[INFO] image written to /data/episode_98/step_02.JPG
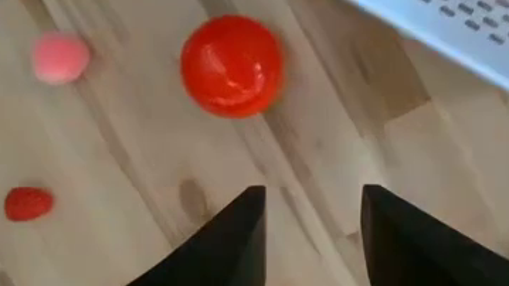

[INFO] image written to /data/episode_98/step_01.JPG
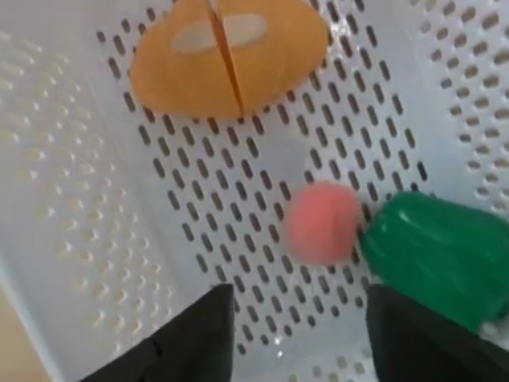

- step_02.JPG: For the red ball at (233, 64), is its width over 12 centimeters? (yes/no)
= No
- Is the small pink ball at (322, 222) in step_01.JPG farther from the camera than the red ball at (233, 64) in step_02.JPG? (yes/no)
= No
